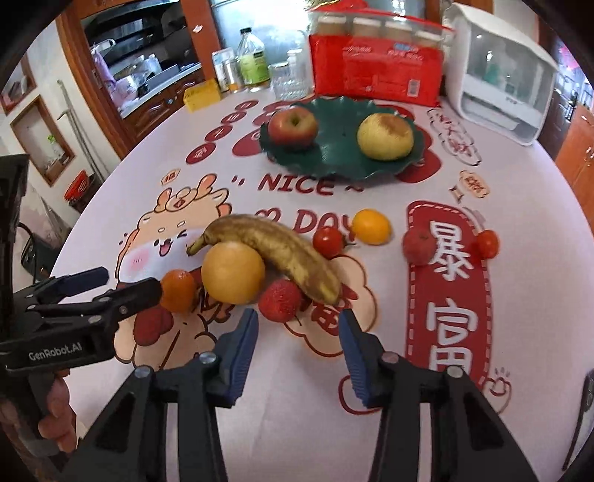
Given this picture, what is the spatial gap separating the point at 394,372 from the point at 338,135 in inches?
12.63

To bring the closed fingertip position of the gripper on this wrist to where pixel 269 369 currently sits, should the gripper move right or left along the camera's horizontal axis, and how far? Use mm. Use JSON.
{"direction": "left", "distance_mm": 24}

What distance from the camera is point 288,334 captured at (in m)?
0.176

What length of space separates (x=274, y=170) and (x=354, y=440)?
307 mm

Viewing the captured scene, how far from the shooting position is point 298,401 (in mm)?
148

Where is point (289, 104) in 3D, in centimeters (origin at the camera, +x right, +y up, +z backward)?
(-1.8, 32.3, -40.8)

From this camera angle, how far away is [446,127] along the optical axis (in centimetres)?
32.0

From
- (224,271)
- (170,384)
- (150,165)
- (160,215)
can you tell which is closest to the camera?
(170,384)

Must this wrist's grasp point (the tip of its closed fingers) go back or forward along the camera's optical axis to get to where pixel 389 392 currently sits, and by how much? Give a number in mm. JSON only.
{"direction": "back", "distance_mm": 69}

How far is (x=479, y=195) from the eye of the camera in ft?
0.743

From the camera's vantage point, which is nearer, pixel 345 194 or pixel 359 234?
pixel 359 234

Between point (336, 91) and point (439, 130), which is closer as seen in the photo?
point (439, 130)

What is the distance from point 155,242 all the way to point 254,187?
0.481 feet

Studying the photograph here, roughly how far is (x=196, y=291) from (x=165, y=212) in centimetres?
15.3

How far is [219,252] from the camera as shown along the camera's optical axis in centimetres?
17.0

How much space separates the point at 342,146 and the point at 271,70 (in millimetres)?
393

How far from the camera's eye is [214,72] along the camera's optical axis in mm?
516

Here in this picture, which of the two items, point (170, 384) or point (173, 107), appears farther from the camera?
point (173, 107)

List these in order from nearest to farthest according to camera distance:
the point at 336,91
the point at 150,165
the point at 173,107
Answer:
the point at 150,165
the point at 336,91
the point at 173,107

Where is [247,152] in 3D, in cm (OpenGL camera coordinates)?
(-7.7, 15.8, -31.7)

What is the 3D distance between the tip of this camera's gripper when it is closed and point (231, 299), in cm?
6.6

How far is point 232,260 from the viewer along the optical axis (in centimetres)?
16.6

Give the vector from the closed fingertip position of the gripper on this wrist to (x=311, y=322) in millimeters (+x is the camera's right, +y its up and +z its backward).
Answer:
(10, -18, -50)

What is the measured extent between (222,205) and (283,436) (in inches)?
9.88

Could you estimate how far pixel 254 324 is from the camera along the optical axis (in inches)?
4.27

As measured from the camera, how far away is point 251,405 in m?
0.149

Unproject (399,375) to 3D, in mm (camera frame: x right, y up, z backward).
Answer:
(35, -42, -65)
